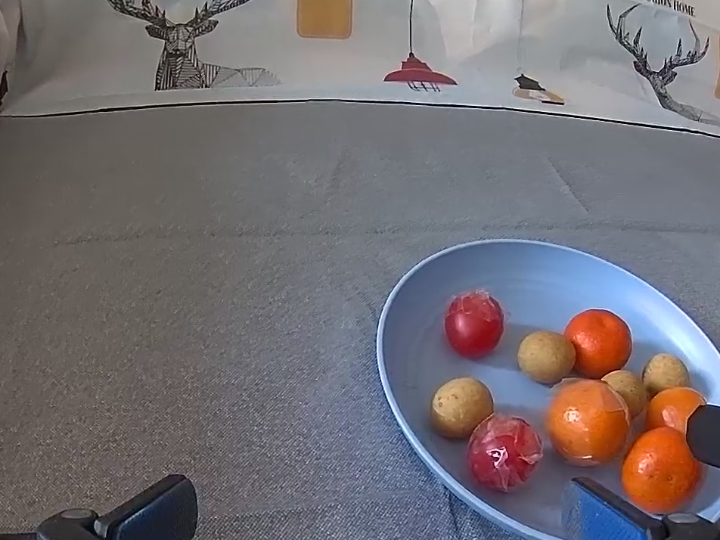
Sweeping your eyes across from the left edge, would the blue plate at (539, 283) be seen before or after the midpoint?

after

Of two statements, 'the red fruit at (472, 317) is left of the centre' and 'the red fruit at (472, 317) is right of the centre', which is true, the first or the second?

the second

